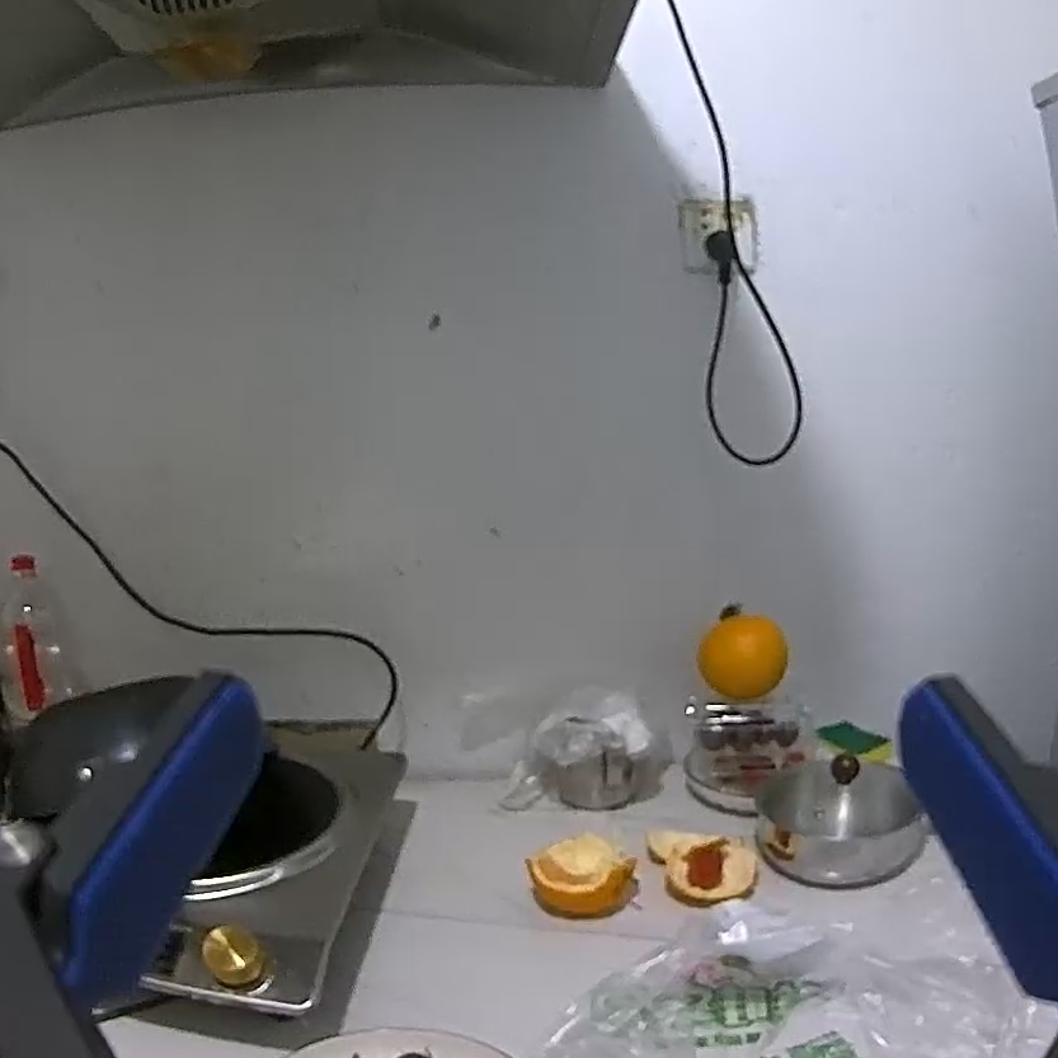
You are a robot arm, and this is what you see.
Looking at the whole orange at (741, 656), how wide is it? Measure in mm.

96 mm

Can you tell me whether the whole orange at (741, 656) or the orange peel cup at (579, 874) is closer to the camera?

The orange peel cup

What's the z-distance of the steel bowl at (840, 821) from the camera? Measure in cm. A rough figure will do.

62 cm

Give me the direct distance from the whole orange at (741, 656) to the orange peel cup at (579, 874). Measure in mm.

278 mm

